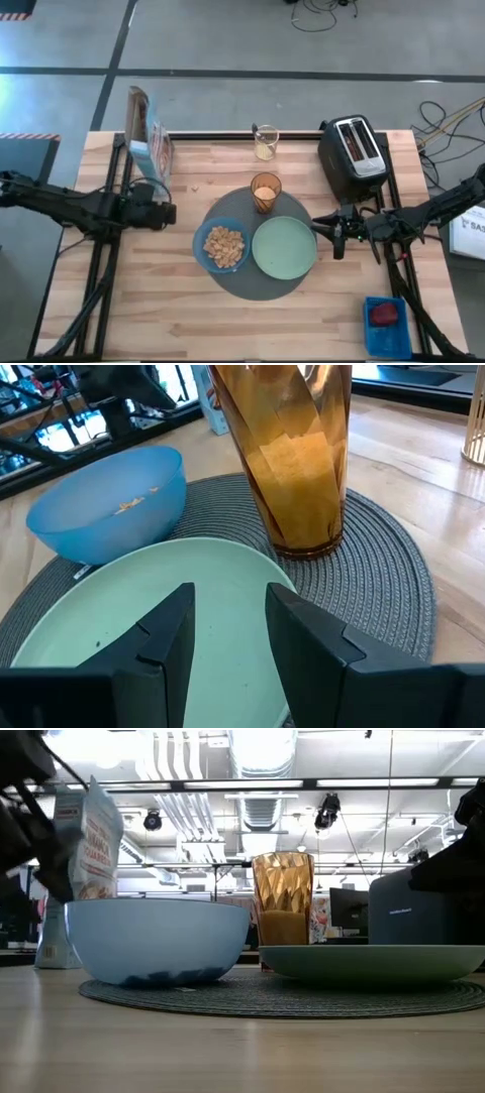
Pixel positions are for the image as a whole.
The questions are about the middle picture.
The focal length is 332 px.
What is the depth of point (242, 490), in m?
0.38
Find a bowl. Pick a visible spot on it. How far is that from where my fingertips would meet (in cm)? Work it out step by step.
Where the fingertips would meet: pixel (237, 604), depth ≈ 10.9 cm
Bowl: pixel (112, 501), depth ≈ 41.4 cm
Ahead = object depth - fingertip depth = 41.4 - 10.9 = 30.5 cm
Right of the fingertips ≈ -12.7 cm
Down from the fingertips ≈ -7.7 cm
Straight-line distance = √(ahead² + right² + down²) = √(30.5² + (-12.7)² + (-7.7)²) = 33.9 cm
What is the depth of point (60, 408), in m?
0.62
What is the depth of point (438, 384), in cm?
41.7
